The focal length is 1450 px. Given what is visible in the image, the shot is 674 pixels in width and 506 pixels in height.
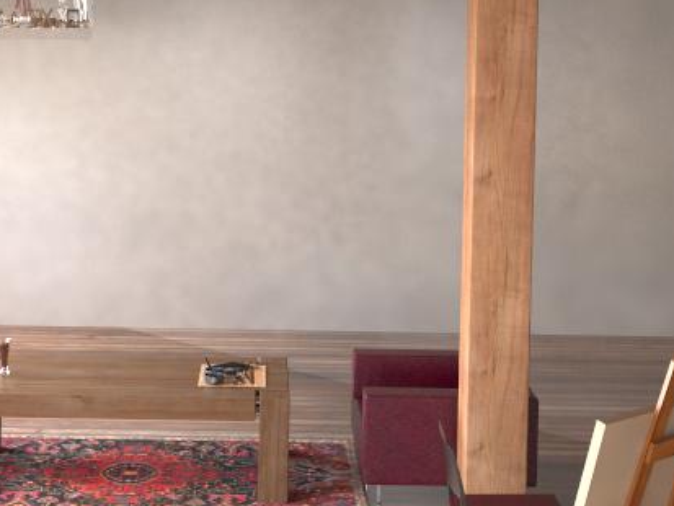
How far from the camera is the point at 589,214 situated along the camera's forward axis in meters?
11.6

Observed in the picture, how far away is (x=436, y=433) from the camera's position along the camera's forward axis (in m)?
7.34

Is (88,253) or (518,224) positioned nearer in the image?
(518,224)

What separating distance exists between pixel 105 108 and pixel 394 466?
16.3 ft

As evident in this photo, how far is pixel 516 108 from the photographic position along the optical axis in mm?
6767

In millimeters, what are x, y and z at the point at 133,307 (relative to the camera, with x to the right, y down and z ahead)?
(-1621, 428, 11559)

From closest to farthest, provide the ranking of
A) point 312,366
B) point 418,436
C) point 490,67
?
point 490,67
point 418,436
point 312,366

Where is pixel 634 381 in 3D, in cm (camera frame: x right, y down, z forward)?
(206, 87, 1031)

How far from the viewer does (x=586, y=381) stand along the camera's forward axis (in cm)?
1027

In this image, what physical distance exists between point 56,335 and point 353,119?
285 centimetres

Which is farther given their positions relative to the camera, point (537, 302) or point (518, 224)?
point (537, 302)

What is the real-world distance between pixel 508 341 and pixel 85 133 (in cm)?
538

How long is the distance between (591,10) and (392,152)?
1.93 m

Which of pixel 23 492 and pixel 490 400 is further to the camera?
pixel 23 492

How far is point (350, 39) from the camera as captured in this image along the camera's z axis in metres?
11.3

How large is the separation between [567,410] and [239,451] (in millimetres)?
2331

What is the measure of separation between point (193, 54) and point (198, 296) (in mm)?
1919

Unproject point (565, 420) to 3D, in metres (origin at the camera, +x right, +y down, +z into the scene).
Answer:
(1.41, 1.02, 9.24)

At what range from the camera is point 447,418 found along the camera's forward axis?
7.33 meters

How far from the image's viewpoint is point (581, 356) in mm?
11014

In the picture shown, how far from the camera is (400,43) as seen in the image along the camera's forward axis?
37.2 feet

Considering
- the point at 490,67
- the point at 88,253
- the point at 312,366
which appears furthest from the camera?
the point at 88,253

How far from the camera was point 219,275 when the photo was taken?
1156cm
